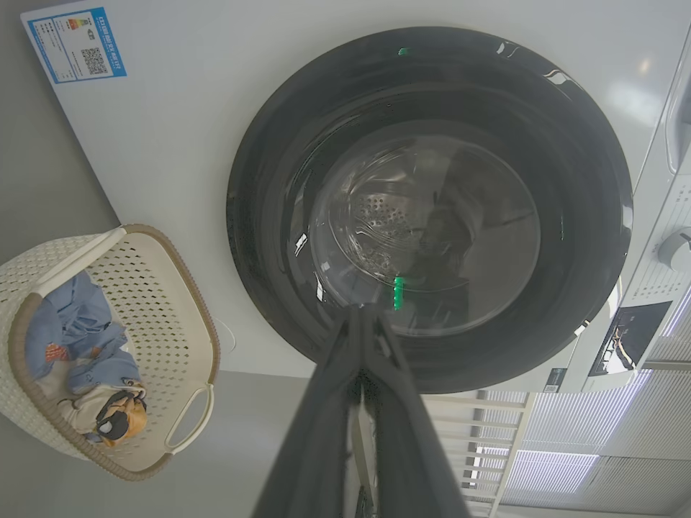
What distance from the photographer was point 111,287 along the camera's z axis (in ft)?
1.670

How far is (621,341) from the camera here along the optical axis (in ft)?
1.706

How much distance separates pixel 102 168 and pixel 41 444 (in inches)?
13.40

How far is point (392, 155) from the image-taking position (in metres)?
0.424

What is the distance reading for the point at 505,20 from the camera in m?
0.294

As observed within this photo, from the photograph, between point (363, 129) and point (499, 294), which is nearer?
point (363, 129)

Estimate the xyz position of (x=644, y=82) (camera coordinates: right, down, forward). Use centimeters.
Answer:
(27.7, -16.4, 30.1)

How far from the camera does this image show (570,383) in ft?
1.879

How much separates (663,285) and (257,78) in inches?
21.68

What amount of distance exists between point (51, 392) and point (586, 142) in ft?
2.076

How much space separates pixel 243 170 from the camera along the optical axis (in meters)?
0.400

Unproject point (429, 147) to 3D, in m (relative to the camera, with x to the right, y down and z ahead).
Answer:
(0.097, -0.128, 0.406)

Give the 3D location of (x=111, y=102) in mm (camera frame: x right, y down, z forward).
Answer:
(-265, -177, 412)

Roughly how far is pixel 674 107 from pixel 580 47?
0.122m

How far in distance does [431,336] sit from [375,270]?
4.95 inches

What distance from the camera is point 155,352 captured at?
0.566 meters

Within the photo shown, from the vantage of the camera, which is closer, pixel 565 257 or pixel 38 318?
pixel 38 318

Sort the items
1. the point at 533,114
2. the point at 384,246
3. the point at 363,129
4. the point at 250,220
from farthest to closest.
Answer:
the point at 384,246
the point at 250,220
the point at 363,129
the point at 533,114

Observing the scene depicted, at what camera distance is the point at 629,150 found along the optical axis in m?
0.337

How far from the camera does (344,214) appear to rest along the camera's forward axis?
491 millimetres

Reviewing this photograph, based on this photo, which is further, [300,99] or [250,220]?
[250,220]

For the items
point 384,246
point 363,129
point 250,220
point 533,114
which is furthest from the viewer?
point 384,246

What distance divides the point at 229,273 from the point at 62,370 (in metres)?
0.222
